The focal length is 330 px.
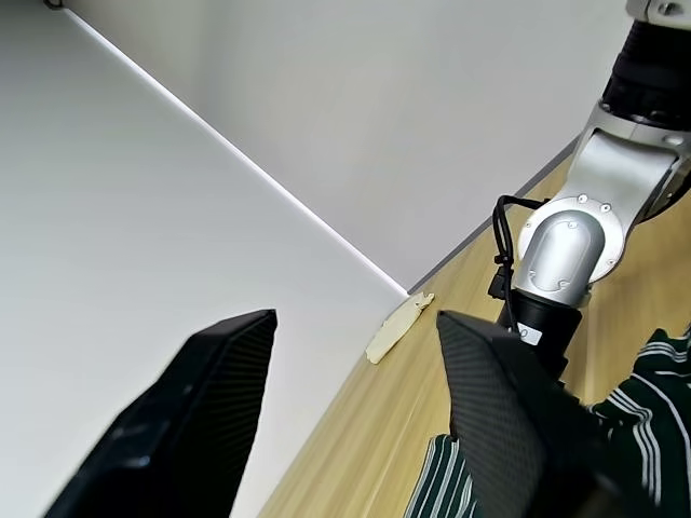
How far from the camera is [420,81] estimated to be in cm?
76.1

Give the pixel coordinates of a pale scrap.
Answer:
(393,329)

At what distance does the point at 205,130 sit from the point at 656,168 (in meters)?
1.11

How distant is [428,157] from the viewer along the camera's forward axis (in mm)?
843

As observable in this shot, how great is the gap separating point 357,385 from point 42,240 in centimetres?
76.2

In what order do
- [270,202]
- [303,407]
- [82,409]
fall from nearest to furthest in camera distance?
[82,409], [303,407], [270,202]

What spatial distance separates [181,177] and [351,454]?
0.83 meters

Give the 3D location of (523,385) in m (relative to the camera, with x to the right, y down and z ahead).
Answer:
(0.032, 0.019, 0.060)

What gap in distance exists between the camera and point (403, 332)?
79.6 cm

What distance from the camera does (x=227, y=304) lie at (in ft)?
2.63

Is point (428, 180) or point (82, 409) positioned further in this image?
point (428, 180)

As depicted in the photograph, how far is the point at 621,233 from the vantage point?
8.82 inches

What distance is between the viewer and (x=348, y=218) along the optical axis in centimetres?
103.3

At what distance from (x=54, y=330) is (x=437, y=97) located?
3.072ft

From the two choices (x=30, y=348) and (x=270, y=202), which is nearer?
(x=30, y=348)

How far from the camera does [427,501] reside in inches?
13.04

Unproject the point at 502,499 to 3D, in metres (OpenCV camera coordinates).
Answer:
(0.029, 0.042, 0.063)

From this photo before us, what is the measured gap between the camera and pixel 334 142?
92.4cm
